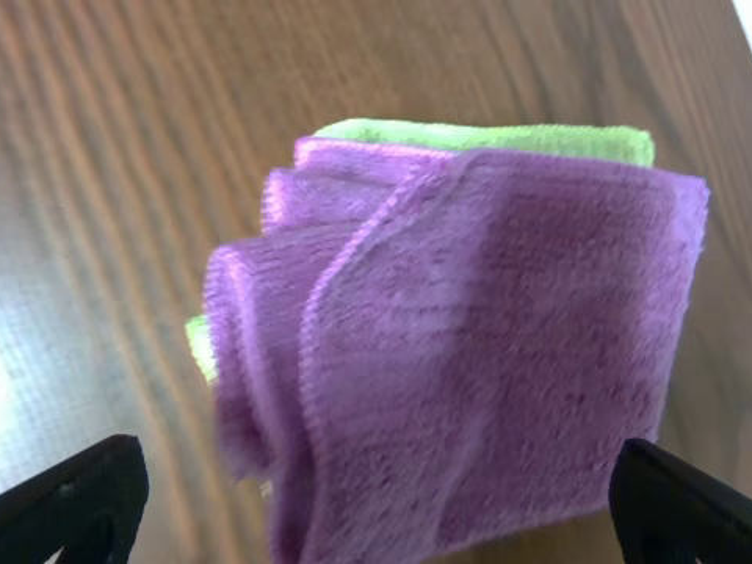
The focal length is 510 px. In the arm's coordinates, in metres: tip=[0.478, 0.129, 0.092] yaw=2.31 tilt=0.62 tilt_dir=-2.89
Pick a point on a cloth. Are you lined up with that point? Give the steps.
Cloth: at (444, 334)
Going straight down, the gripper lands at: (333, 432)
Offset right in the image ≈ 0.032 m
Offset up in the image ≈ 0.023 m
Image right, in the arm's axes = (cos(yaw), sin(yaw)) = (cos(2.31), sin(2.31)) = (-0.674, 0.739)
Image up, in the arm's axes = (-sin(yaw), cos(yaw)) = (-0.739, -0.674)
Move = offset right × image right + offset up × image up = 0.032 × (-0.674, 0.739) + 0.023 × (-0.739, -0.674) = (-0.039, 0.008) m
Goal = tip + move = (0.478, 0.129) + (-0.039, 0.008) = (0.439, 0.137) m
Length of the move = √((-0.039)² + 0.008²) = 0.040 m
Lined up (within 0.02 m)? 0.040 ≥ 0.02, so no
